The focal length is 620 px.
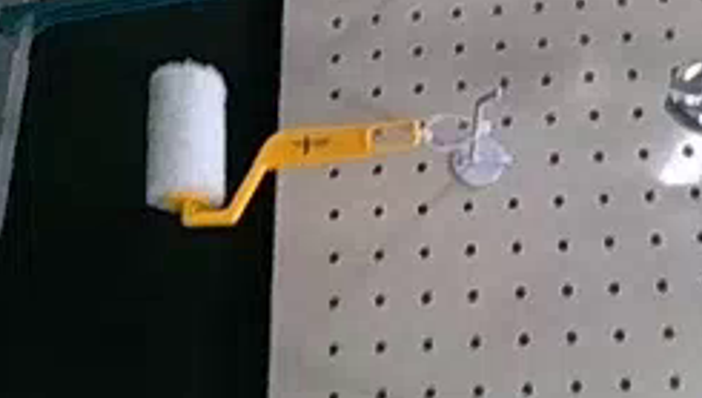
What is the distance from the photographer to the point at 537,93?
0.410 meters

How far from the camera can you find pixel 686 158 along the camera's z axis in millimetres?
376

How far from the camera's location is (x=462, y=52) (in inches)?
16.96

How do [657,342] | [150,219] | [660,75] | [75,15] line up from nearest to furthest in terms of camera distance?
[657,342], [75,15], [660,75], [150,219]

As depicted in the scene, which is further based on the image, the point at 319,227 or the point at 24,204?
the point at 24,204

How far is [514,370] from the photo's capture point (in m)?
0.355

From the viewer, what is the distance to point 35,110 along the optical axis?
0.485 metres

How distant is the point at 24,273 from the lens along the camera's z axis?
0.445m

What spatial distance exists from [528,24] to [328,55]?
142mm

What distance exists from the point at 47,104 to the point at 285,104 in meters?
0.178

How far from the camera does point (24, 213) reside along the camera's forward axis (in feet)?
1.505

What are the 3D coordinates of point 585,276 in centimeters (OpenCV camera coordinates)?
(14.5, 4.8, 36.5)

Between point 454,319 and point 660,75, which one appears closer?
point 454,319

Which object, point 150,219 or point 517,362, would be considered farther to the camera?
point 150,219

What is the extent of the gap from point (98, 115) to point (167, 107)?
0.430 ft

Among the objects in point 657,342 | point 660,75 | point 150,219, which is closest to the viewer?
point 657,342

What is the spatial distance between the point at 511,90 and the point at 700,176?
135 millimetres

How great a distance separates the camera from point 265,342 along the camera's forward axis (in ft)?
1.326

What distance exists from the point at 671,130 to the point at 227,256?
0.999ft

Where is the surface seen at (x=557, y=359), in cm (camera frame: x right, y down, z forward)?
(12.3, 9.6, 35.2)

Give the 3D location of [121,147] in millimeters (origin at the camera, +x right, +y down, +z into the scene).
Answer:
(-159, -36, 465)

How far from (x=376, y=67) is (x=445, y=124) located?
0.216 ft

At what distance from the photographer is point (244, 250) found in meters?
0.426
